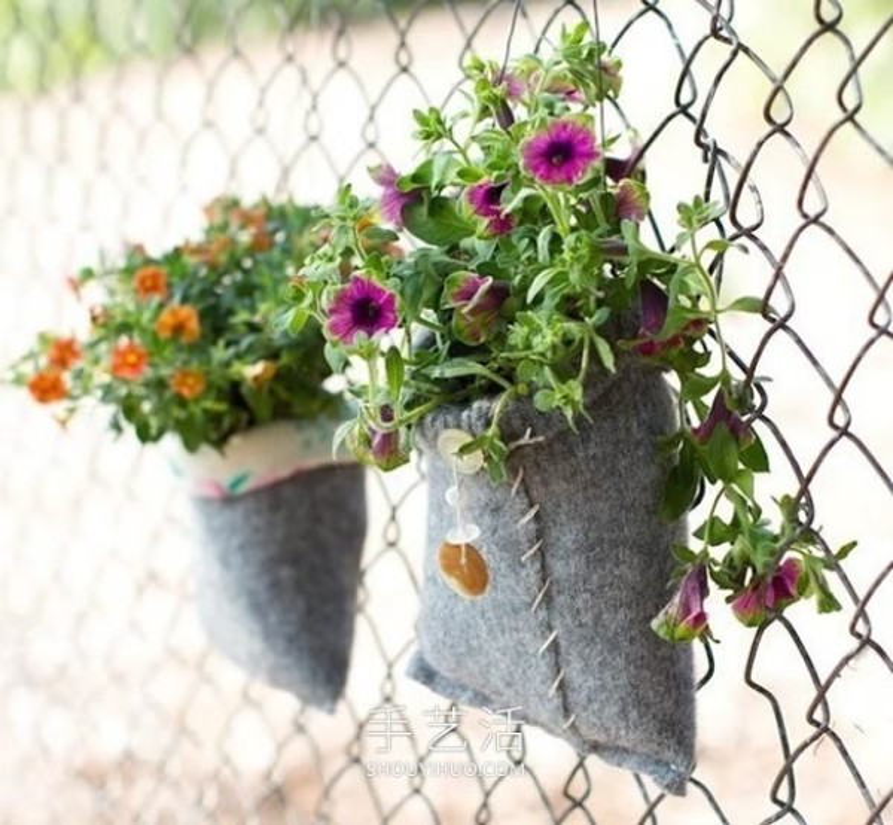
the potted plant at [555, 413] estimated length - 0.44 metres.
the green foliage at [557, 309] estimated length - 0.37 metres.
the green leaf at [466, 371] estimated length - 0.05 metres.
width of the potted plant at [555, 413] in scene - 0.25 metres.
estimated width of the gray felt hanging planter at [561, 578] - 0.15 metres.
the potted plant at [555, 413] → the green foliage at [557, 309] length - 0.07 metres.
